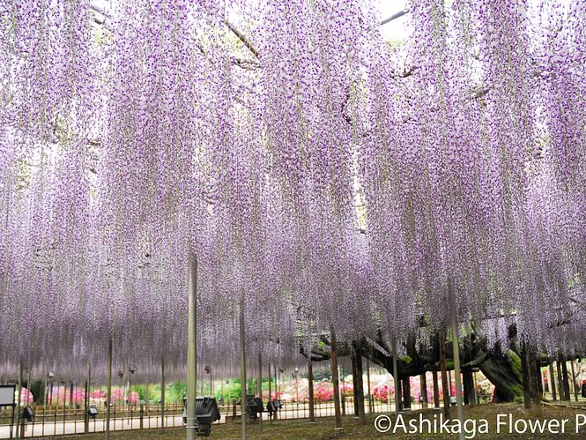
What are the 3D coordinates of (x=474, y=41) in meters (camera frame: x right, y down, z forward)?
(1.67, -1.64, 5.42)

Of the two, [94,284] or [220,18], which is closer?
[220,18]

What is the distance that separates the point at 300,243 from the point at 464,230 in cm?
267

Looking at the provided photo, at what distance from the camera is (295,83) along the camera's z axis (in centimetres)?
576

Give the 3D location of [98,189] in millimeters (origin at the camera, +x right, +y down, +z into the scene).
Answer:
(-2949, -467, 8958)

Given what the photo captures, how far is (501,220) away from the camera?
26.3 feet

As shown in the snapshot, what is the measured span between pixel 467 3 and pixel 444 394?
876 centimetres

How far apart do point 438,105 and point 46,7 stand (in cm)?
393

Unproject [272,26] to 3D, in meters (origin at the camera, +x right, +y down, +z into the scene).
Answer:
(-0.19, -1.85, 5.67)

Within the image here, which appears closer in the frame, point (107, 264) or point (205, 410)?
point (205, 410)

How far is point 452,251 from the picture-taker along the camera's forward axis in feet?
28.2

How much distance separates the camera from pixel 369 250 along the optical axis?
1048 cm

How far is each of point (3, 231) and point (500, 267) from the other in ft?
27.6

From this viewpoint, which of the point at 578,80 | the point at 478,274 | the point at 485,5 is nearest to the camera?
the point at 485,5

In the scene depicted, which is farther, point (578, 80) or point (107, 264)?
point (107, 264)

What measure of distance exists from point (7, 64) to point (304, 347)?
13.7 m

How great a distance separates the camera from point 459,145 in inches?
270

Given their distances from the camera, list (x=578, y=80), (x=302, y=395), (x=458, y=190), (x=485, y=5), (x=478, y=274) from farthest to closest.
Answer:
(x=302, y=395), (x=478, y=274), (x=458, y=190), (x=578, y=80), (x=485, y=5)

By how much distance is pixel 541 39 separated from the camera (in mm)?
5971

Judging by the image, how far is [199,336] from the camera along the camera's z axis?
17.6 m

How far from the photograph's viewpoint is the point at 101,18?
6.76 meters

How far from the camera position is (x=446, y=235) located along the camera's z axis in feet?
27.3

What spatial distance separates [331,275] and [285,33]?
6.21m
